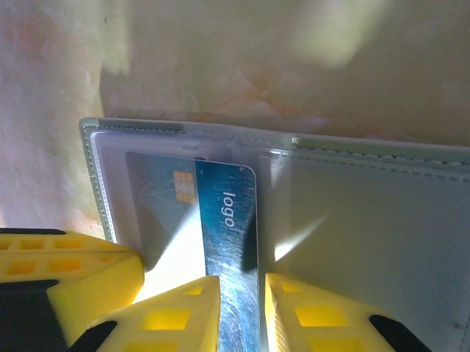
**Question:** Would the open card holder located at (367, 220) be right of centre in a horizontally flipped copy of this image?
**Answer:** no

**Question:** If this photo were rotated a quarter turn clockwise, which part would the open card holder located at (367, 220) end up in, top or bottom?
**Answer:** bottom

